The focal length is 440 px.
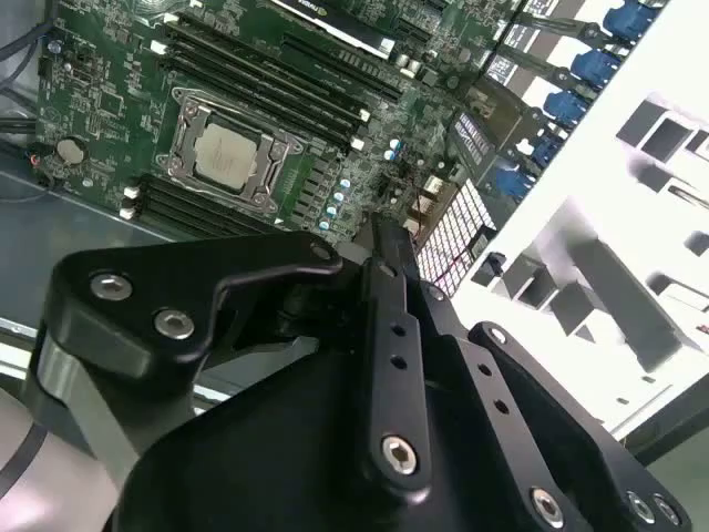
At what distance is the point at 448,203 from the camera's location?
0.32 metres

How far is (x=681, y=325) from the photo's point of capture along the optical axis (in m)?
0.43

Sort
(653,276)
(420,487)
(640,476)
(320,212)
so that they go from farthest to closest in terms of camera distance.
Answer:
(653,276) > (320,212) > (640,476) > (420,487)

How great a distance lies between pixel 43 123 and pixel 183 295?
348 mm

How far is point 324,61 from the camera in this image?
304 millimetres

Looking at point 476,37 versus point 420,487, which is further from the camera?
point 476,37

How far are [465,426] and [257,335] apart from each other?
53 millimetres

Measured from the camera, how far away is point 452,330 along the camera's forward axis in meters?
0.12

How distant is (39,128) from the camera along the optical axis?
0.34 meters

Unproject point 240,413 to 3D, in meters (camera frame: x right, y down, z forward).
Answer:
(-0.017, 0.024, 0.068)

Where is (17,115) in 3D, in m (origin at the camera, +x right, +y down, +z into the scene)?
(-0.268, -0.117, 0.346)

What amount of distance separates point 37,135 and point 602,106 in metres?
0.39

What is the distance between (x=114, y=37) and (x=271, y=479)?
34.2 cm

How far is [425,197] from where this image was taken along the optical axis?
1.114 ft

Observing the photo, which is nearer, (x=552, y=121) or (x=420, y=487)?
(x=420, y=487)

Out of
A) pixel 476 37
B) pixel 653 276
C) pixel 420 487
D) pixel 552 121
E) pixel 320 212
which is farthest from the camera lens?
pixel 653 276

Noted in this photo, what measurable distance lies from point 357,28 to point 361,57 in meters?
0.07

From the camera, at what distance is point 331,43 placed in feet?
0.98

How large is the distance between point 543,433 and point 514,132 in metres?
0.16

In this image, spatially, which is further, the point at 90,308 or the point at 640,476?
the point at 640,476

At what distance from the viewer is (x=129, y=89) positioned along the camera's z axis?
319 millimetres

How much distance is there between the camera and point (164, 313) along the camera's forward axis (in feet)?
0.24

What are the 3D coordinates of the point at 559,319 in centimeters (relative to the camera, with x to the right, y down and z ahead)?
(19.4, 5.4, 41.0)
